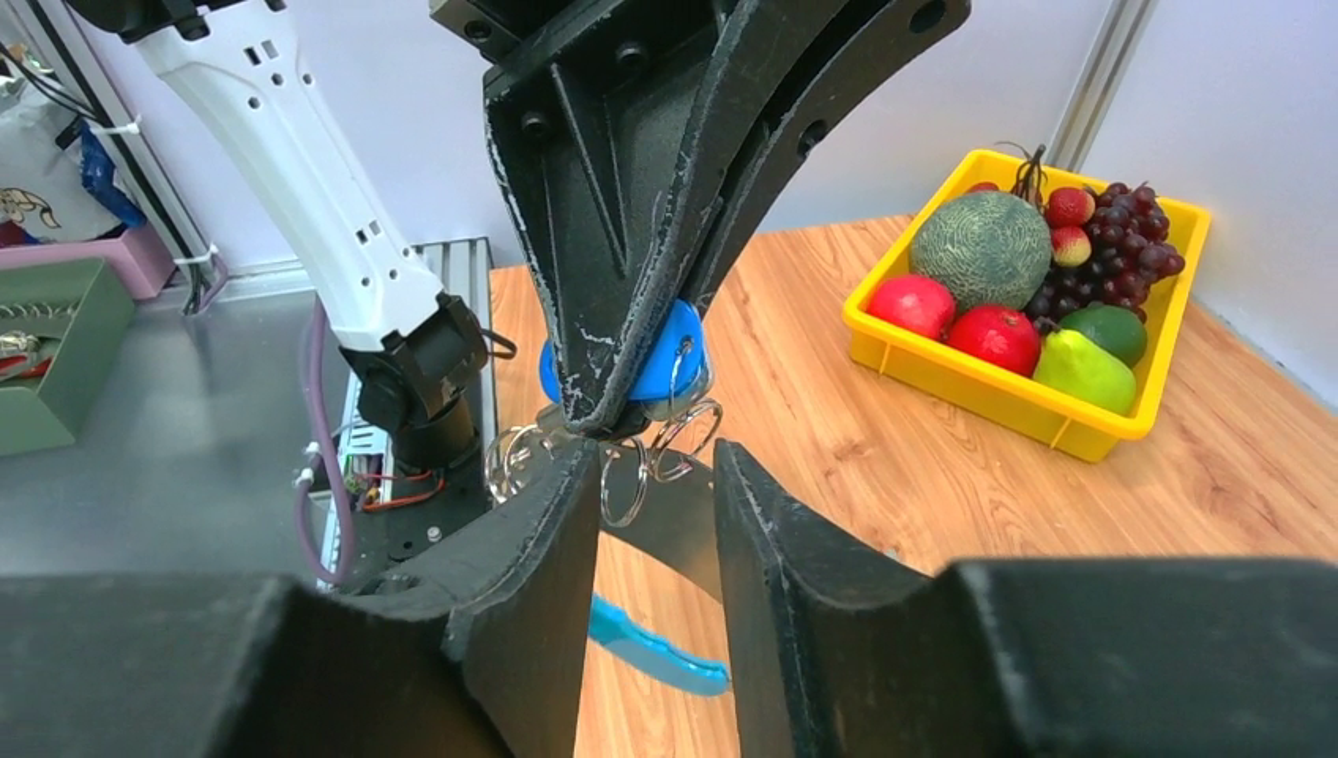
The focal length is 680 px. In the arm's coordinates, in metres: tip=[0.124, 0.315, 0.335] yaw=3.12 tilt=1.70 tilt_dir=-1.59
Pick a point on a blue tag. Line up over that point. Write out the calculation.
Blue tag: at (680, 330)
Spot straight below the gripper: (636, 495)
Offset right in the image ≈ 0.010 m
Offset up in the image ≈ 0.014 m
Image right, in the arm's axes = (cos(yaw), sin(yaw)) = (cos(3.12), sin(3.12)) = (-1.000, 0.022)
Image up, in the arm's axes = (-sin(yaw), cos(yaw)) = (-0.022, -1.000)
Move = offset right * image right + offset up * image up = 0.010 * (-1.000, 0.022) + 0.014 * (-0.022, -1.000) = (-0.010, -0.014) m
Goal = tip + move = (0.124, 0.315) + (-0.010, -0.014) = (0.114, 0.301) m
Length of the move = sqrt((-0.010)^2 + (-0.014)^2) = 0.017 m
Lined up already (within 0.02 m)? 0.017 < 0.02, so yes
